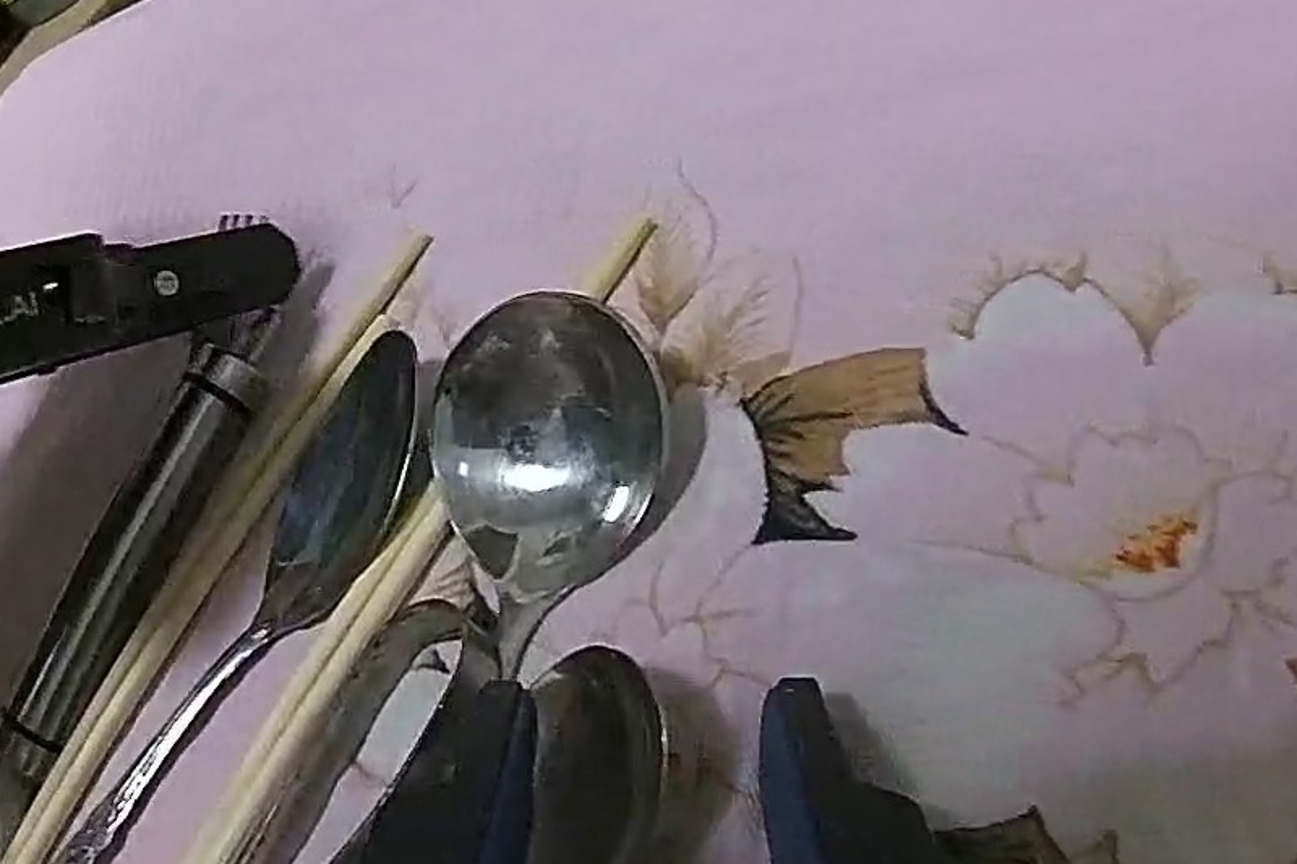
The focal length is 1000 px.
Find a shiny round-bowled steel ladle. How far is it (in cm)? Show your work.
Position in the image: (552, 401)
Opposite edges: (503, 303), (599, 572)
Span in pixels = √((599 - 503)² + (572 - 303)²) = 286 px
Physical span ≈ 4.3 cm
Depth = focal length · physical span / span in pixels = 1000 · 4.3 / 286 = 15.0 cm
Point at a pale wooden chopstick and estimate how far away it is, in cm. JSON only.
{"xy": [255, 482], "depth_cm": 19.0}
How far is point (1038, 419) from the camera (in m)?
0.125
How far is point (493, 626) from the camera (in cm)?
14.7
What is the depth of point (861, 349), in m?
0.144
